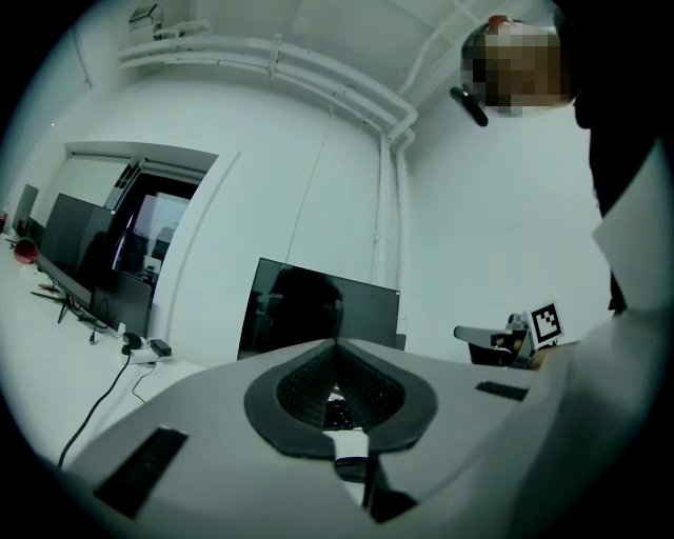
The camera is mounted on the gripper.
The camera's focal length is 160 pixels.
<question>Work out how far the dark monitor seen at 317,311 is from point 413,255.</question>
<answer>93.1 cm</answer>
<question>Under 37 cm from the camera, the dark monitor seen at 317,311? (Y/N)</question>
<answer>N</answer>
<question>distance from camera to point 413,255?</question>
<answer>116.0 cm</answer>
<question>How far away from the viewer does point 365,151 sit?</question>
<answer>121.7 cm</answer>
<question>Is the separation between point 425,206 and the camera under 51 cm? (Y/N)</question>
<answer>N</answer>
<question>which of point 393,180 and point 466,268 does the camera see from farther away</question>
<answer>Point 393,180</answer>
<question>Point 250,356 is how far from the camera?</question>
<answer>44.0 cm</answer>
